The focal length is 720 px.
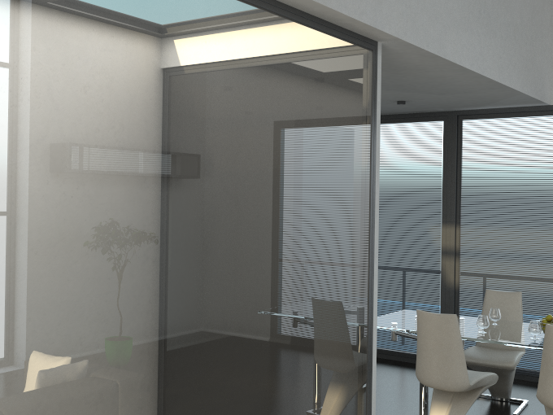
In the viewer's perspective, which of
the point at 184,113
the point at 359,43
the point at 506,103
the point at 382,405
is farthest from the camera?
the point at 506,103

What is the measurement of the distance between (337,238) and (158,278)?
1390mm

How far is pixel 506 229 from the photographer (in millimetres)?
7192

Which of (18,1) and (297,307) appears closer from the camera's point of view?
(18,1)

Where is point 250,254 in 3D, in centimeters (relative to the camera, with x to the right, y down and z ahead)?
(-12, 22, 334)

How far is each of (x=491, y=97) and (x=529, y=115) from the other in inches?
31.8

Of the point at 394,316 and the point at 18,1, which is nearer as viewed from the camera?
the point at 18,1

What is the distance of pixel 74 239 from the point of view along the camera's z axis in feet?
8.26

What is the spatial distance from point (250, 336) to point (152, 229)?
821 mm

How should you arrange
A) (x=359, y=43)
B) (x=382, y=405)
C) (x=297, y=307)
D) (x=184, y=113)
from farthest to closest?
(x=382, y=405), (x=359, y=43), (x=297, y=307), (x=184, y=113)

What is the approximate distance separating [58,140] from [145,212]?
0.48 meters

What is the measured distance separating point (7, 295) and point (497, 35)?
4.51m

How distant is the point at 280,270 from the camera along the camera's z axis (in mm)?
3536

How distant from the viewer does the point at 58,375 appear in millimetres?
2477

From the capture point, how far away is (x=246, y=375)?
3331mm

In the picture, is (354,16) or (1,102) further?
(354,16)

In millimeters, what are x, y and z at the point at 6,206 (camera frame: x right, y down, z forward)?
(-853, -4, 2300)

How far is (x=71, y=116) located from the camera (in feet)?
8.20

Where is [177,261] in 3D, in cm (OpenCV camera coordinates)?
(-40, 22, 294)

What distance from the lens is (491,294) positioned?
6434 mm

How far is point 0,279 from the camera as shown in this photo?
2290 mm

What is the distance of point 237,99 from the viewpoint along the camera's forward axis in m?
3.23

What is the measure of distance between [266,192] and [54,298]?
1256mm
